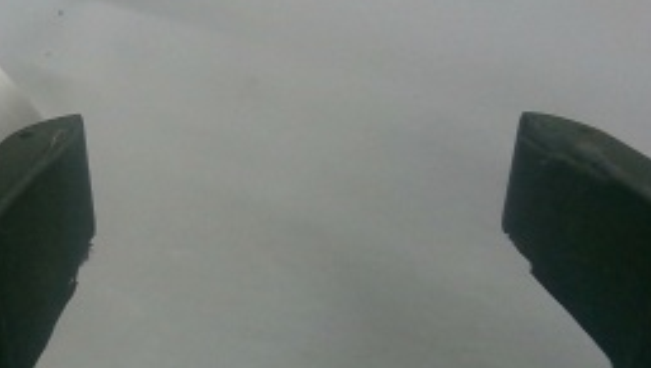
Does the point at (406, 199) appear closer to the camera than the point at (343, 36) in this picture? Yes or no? yes
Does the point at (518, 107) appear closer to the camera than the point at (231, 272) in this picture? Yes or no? no
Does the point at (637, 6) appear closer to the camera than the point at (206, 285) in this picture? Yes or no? no
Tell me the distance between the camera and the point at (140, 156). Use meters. 0.156 m, roughly.
